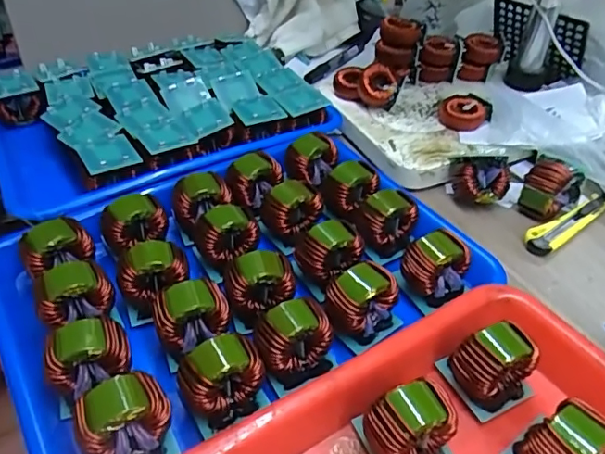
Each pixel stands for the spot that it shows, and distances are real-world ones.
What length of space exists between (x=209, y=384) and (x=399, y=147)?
324 millimetres

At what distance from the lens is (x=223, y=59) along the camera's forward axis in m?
0.626

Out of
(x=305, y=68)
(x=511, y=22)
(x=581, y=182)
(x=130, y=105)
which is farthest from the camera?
(x=305, y=68)

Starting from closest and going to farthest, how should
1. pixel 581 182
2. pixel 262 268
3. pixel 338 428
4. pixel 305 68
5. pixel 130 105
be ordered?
pixel 338 428 → pixel 262 268 → pixel 581 182 → pixel 130 105 → pixel 305 68

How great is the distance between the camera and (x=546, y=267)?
1.473ft

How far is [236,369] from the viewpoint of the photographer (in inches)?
11.93

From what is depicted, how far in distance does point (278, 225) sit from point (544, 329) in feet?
0.676

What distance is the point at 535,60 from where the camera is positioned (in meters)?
0.622

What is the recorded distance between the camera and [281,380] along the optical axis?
0.335 meters

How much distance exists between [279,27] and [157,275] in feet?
1.574

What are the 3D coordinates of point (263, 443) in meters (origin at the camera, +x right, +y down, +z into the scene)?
(-0.022, 0.119, 0.293)

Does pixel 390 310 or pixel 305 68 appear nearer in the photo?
pixel 390 310

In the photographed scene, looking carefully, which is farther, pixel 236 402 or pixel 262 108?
pixel 262 108

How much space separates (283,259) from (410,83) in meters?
0.339

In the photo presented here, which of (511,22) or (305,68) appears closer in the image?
(511,22)

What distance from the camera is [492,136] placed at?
0.534 m

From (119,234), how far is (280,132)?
0.206 meters

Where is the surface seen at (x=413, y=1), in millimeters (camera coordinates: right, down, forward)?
(142, -288, 678)

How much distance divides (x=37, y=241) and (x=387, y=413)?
26.8cm

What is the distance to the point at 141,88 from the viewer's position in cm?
56.4

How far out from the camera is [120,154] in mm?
465

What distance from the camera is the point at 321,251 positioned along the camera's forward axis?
385 mm

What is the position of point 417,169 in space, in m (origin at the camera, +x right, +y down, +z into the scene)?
(0.109, -0.055, 0.503)
